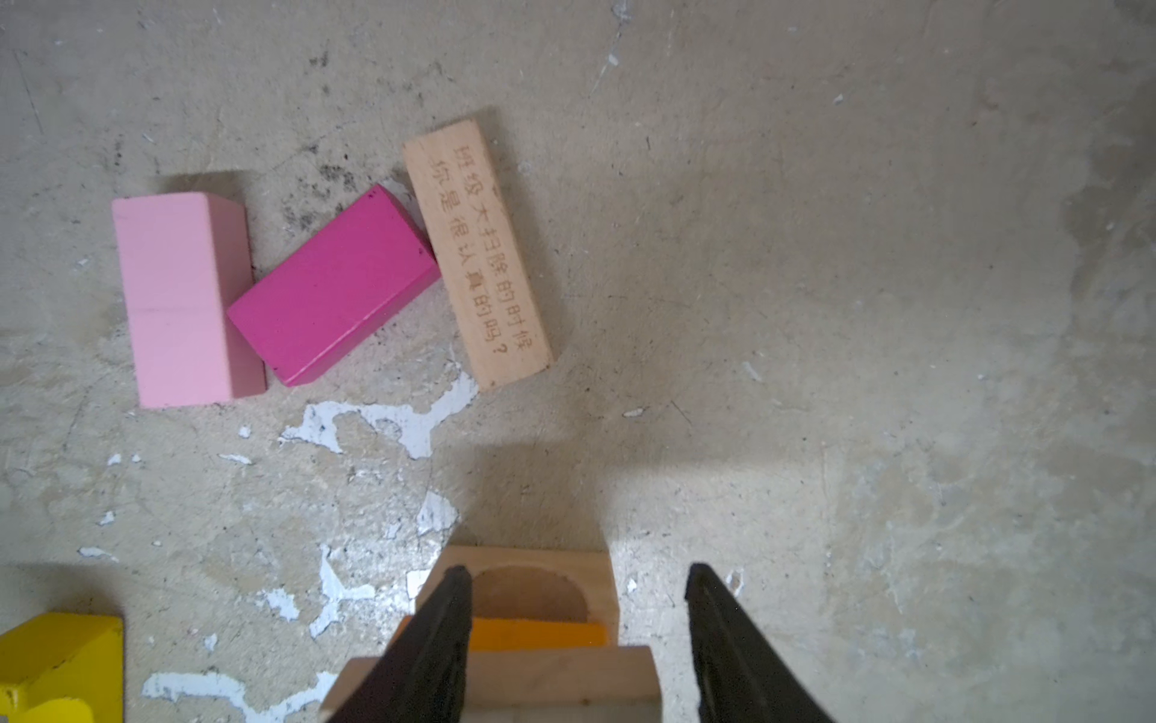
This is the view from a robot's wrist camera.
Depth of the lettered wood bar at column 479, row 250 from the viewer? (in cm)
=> Roughly 13 cm.
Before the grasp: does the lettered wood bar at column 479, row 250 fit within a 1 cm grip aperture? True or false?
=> False.
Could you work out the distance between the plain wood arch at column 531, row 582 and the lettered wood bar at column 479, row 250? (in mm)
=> Roughly 100 mm.
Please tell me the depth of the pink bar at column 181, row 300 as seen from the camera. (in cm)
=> Roughly 12 cm.
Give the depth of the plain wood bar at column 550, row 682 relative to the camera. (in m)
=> Roughly 0.09 m.
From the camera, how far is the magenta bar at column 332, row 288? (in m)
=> Roughly 0.12 m.
